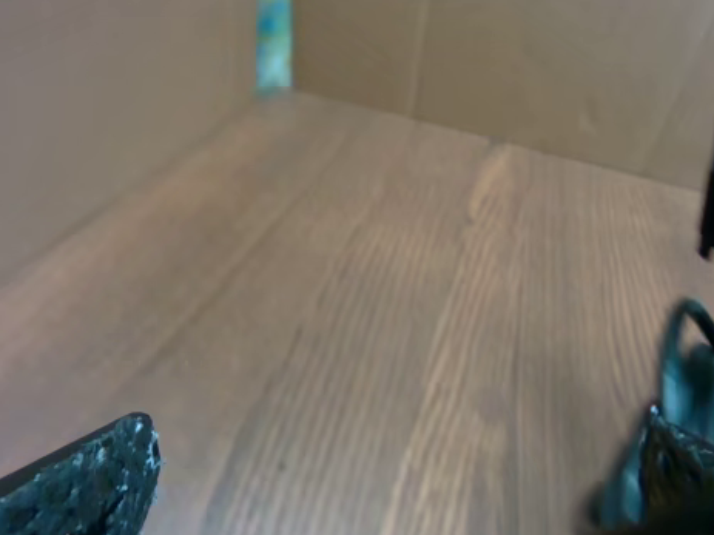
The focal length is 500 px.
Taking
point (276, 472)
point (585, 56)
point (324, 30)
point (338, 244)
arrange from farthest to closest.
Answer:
point (324, 30) → point (585, 56) → point (338, 244) → point (276, 472)

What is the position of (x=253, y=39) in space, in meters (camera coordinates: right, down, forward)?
(-0.154, -0.344, 0.770)

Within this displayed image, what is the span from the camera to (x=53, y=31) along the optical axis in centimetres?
45.1

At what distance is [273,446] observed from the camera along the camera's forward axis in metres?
0.364

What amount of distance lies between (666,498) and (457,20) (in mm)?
780

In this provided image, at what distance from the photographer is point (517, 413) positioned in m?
0.401

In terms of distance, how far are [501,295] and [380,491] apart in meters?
0.250

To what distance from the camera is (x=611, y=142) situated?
2.488 ft

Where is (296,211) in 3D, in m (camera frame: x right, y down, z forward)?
(-0.069, -0.065, 0.597)

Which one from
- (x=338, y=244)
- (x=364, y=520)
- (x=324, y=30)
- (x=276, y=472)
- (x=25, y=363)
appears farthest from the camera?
(x=324, y=30)

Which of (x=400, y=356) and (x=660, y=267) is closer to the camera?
(x=400, y=356)

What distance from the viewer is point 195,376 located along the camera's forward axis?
405mm

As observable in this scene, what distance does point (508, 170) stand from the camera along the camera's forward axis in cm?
73.7

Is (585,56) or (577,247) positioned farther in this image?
(585,56)

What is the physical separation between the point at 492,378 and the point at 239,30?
1.961ft

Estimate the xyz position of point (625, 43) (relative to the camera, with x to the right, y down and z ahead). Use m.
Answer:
(0.383, -0.320, 0.677)

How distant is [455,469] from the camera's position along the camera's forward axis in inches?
14.13

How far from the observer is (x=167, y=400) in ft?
1.271

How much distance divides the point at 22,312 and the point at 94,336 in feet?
0.225

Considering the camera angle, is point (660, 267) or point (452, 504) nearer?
point (452, 504)

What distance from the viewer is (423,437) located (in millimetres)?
379

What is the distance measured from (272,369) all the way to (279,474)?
91 mm

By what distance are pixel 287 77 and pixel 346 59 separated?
0.379ft
